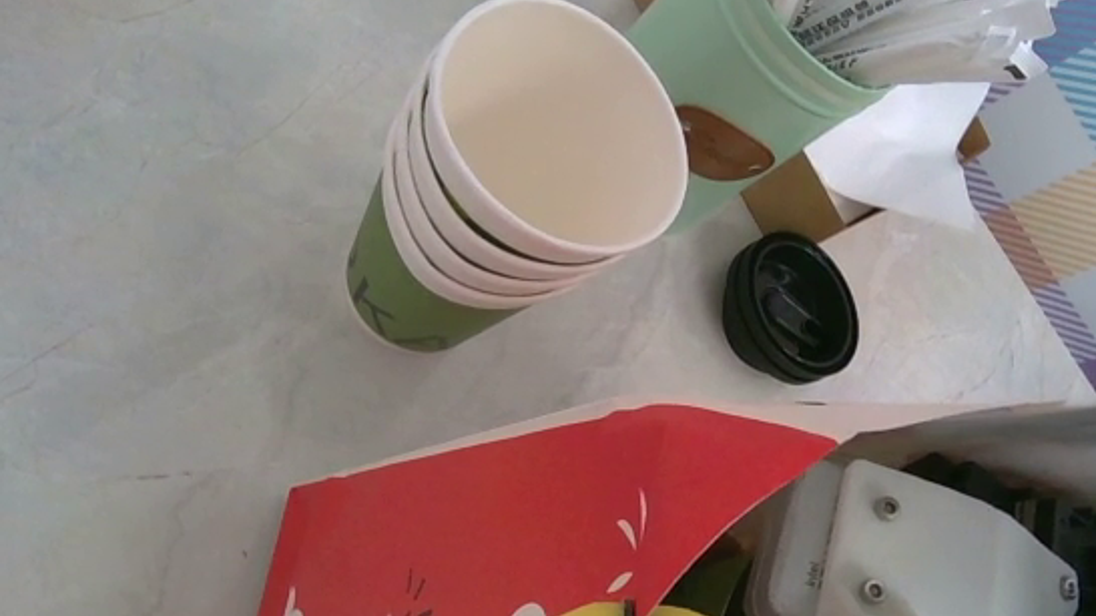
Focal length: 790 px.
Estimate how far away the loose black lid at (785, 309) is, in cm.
45.8
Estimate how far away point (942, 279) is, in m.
0.606
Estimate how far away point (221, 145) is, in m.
0.338
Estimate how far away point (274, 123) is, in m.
0.353
